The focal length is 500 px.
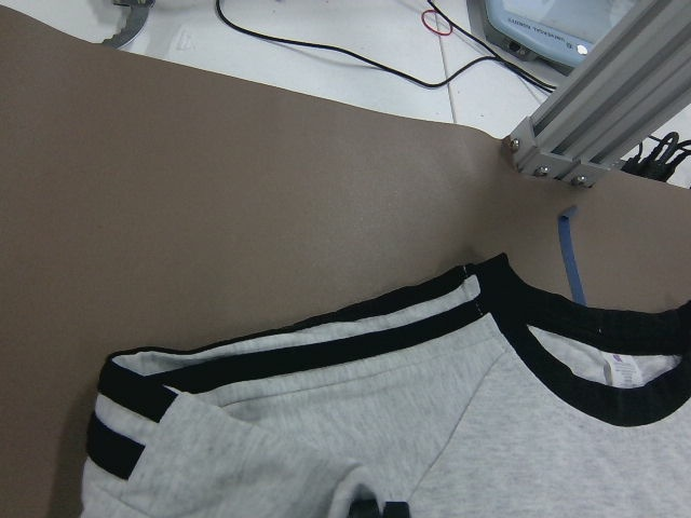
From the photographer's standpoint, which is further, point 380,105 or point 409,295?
point 380,105

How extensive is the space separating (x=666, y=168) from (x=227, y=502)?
1.804ft

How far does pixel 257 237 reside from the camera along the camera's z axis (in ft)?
0.853

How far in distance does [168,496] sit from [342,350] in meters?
0.098

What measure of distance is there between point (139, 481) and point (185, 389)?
1.60 inches

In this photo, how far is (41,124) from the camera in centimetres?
24.8

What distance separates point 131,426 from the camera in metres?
0.185

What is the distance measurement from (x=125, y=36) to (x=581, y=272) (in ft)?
1.288

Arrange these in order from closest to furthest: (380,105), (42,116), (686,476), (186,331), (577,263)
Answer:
(186,331) < (42,116) < (686,476) < (577,263) < (380,105)

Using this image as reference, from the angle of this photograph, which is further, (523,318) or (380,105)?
(380,105)

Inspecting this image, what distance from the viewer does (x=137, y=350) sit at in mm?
215

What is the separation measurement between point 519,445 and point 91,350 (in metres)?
0.206

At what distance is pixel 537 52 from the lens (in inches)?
23.46

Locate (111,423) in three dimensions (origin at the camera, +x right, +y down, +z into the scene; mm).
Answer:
(-87, 60, 186)

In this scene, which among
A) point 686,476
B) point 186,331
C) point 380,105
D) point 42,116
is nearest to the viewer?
point 186,331

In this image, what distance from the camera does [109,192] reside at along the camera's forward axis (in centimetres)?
24.4

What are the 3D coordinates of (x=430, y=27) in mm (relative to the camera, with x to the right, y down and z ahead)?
(98, -273, 584)

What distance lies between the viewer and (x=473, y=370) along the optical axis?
10.40 inches

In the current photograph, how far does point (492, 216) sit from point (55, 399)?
0.847 feet

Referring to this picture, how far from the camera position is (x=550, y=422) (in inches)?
10.40

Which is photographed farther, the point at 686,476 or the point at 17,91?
the point at 686,476

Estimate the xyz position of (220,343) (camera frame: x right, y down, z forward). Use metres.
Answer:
(-0.056, 0.036, 0.223)

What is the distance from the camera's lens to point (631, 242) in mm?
359
